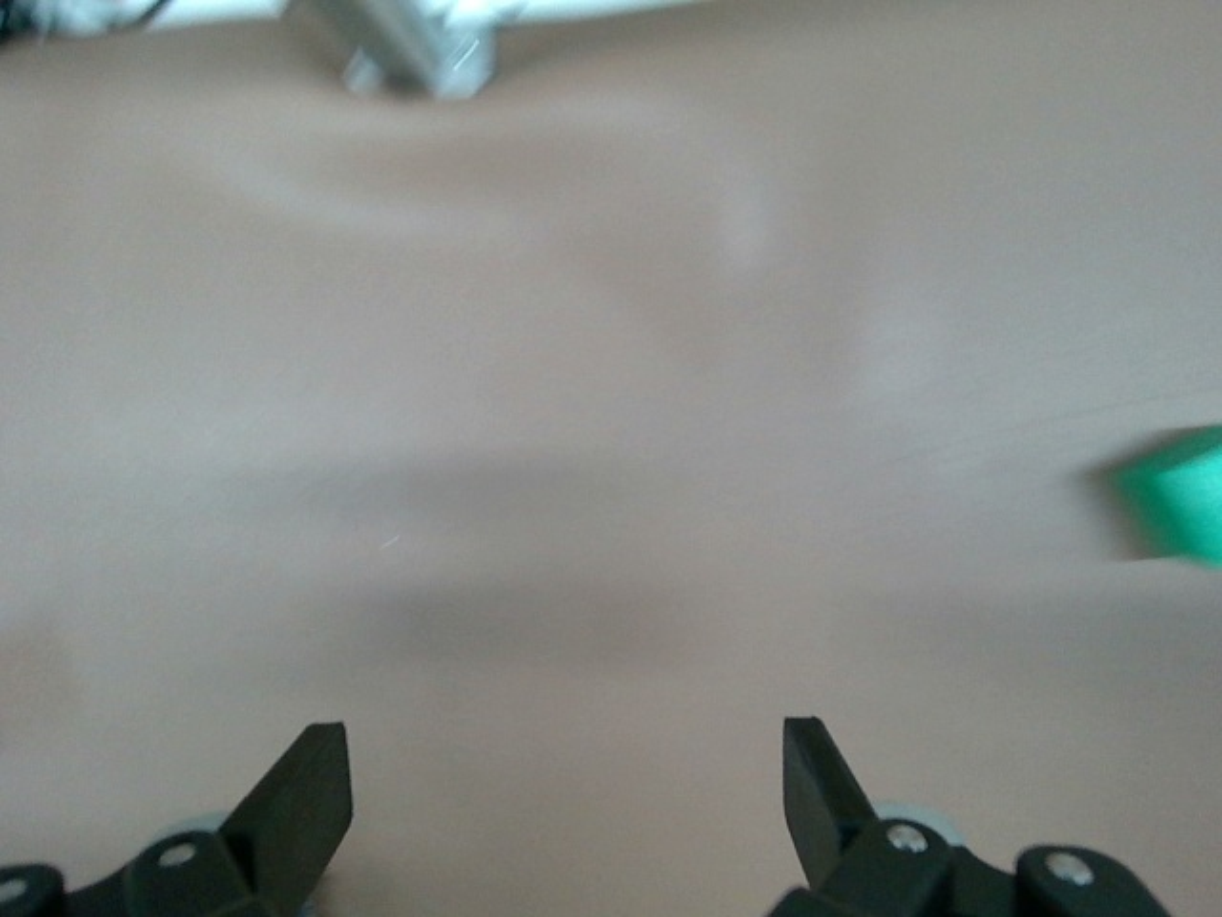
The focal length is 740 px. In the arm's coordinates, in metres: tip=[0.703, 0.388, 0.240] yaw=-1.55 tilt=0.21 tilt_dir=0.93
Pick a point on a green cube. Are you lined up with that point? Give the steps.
Green cube: pixel (1169, 486)
Where the gripper would land: (667, 576)
Gap right in the picture: about 0.226 m
Gap up in the picture: about 0.047 m
Picture right, in the arm's axes = (cos(yaw), sin(yaw)) = (cos(-1.55), sin(-1.55)) = (0.021, -1.000)
Picture up, in the arm's axes = (-sin(yaw), cos(yaw)) = (1.000, 0.021)
Move = gap right * picture right + gap up * picture up = 0.226 * (0.021, -1.000) + 0.047 * (1.000, 0.021) = (0.052, -0.225) m
Goal = tip + move = (0.703, 0.388) + (0.052, -0.225) = (0.755, 0.163) m
Distance to move = sqrt(0.052^2 + (-0.225)^2) = 0.231 m
Lined up (within 0.02 m)? 0.231 >= 0.02, so no
